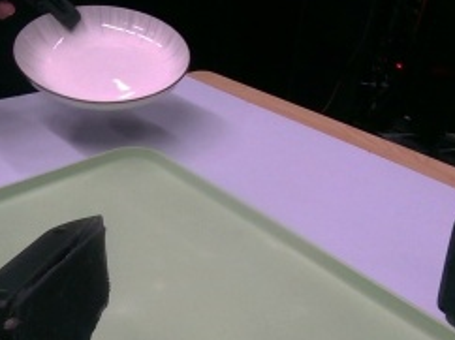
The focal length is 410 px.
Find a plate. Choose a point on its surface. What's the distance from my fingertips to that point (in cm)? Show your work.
Where the fingertips would meet: at (264, 243), depth ~ 11.2 cm
Plate: at (102, 55), depth ~ 47.7 cm
Ahead = object depth - fingertip depth = 47.7 - 11.2 = 36.5 cm
Right of the fingertips ~ -16.1 cm
Down from the fingertips ~ -19.9 cm
Straight-line distance = sqrt(ahead**2 + right**2 + down**2) = sqrt(36.5**2 + (-16.1)**2 + (-19.9)**2) = 44.6 cm
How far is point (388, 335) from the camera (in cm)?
26.9
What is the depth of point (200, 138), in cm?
49.0
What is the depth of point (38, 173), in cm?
37.4
